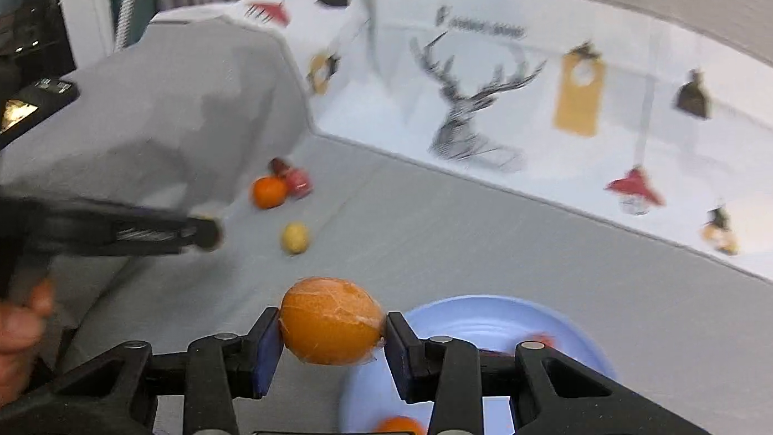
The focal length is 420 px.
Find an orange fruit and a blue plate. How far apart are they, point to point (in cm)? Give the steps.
Orange fruit: at (330, 322), depth ≈ 12.7 cm
Blue plate: at (490, 322), depth ≈ 30.6 cm
Difference in the image plane ≈ 13.3 cm
Depth difference = 30.6 - 12.7 = 17.9 cm
Distance = sqrt(difference in the image plane^2 + depth difference^2) = sqrt(13.3^2 + 17.9^2) = 22.3 cm
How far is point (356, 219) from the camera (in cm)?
42.6
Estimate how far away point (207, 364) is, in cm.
8.2
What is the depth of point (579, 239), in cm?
38.2
